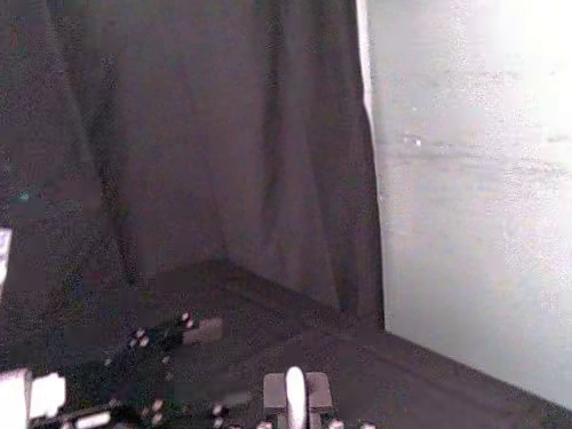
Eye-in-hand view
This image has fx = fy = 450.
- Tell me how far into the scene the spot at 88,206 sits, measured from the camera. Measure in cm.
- Around 71.9 cm.
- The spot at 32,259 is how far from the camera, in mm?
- I'd say 683 mm.
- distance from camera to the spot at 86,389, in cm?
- Roughly 32.2 cm.
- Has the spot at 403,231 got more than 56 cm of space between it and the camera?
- Yes.
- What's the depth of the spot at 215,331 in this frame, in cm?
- Around 39.5 cm.
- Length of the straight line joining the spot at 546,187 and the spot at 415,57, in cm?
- About 29.2 cm, straight-line.
